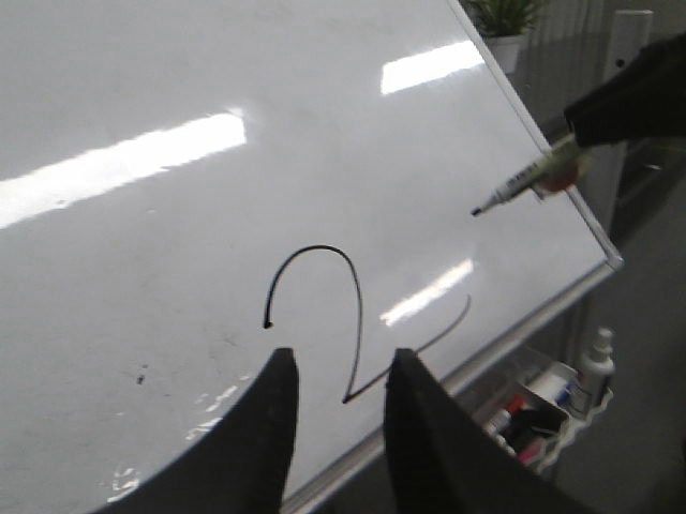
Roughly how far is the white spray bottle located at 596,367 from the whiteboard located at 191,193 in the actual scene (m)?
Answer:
0.538
